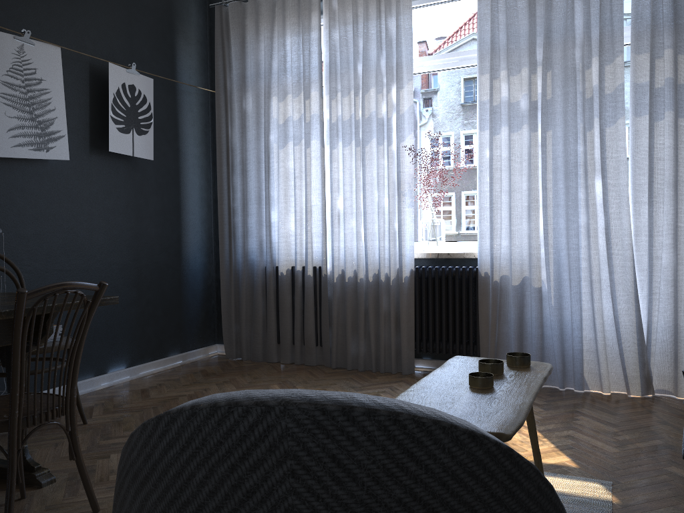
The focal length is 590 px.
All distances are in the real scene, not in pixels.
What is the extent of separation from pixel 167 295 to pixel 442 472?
166 inches

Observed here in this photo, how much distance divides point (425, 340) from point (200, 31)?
304 cm

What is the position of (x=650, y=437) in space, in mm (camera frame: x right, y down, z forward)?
(1425, 791, 2738)

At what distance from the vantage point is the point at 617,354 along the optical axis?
3.51 metres

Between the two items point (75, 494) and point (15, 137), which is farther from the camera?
point (15, 137)

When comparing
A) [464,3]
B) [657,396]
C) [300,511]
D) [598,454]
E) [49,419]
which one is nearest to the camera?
[300,511]

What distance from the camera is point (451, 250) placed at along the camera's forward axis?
4.30 meters

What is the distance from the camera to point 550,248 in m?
3.61

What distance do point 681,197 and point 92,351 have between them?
3664 mm

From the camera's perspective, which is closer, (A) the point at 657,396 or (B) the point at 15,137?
(B) the point at 15,137

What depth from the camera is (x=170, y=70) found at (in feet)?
14.6

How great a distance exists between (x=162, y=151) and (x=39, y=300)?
282cm

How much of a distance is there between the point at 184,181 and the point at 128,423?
2142 millimetres

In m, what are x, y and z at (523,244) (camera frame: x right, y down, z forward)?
(1.14, -0.13, 3.73)

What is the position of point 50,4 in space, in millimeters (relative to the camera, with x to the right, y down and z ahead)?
(-1729, -1551, 3512)

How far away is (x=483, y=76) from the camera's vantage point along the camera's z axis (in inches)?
149

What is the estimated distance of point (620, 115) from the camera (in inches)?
136

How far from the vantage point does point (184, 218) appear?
4.61 meters

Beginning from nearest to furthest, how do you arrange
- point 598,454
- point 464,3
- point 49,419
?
point 49,419, point 598,454, point 464,3

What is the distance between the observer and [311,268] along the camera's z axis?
14.3 feet

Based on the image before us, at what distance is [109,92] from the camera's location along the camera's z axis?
379 centimetres

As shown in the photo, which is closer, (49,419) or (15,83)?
(49,419)

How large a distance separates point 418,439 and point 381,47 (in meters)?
3.95
